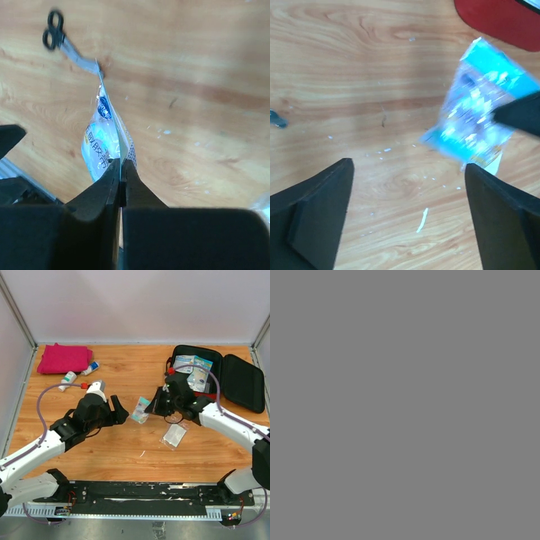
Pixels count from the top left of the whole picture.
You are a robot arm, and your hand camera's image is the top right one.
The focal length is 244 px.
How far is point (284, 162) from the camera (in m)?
0.247
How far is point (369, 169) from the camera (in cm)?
29.0
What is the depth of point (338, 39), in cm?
27.8
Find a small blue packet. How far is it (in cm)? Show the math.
Pixel: (478, 115)
Edge pixels: (455, 158), (509, 58)
Size in pixels = sqrt((509 - 455)^2 + (158 - 58)^2) = 114 px
Actual size ≈ 8.8 cm
Distance = focal length * actual size / size in pixels = 244 * 8.8 / 114 = 18.8 cm
